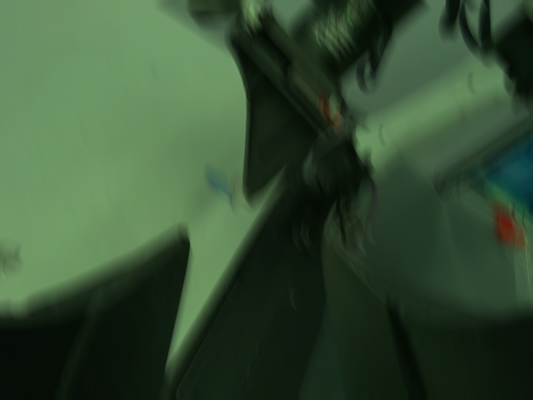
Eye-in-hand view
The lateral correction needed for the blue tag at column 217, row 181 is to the left.
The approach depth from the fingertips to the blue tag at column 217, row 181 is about 27.8 cm.
